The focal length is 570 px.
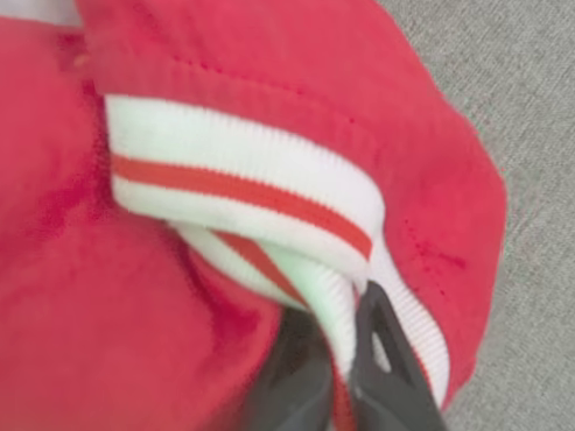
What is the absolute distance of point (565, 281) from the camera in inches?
6.45

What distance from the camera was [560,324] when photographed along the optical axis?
16.3 centimetres

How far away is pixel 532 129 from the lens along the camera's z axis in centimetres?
16.3

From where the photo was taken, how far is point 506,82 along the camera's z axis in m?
0.162

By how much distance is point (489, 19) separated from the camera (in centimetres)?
16.1

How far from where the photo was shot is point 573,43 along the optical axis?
0.551 ft

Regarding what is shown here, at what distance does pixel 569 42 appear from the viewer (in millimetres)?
168

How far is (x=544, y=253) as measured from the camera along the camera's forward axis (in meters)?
0.162
